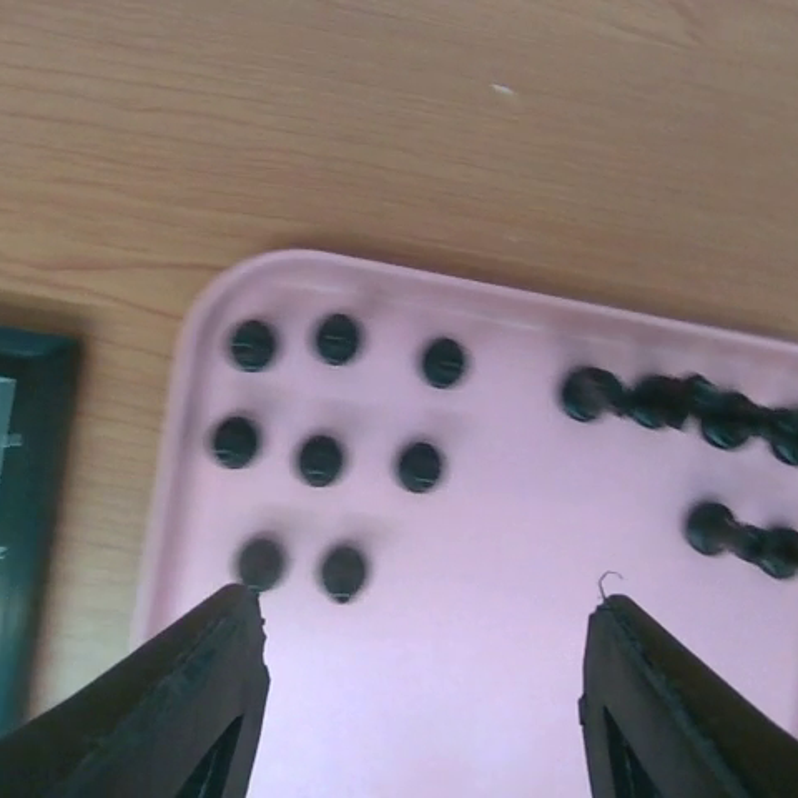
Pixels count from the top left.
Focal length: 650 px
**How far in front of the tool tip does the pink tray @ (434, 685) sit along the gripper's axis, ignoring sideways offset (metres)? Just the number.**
0.074

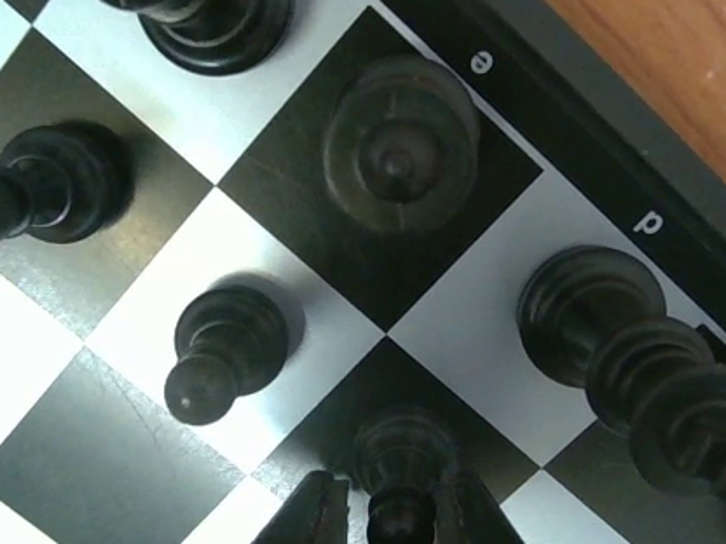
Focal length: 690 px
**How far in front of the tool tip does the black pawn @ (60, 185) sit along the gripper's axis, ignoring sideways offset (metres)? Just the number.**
0.009

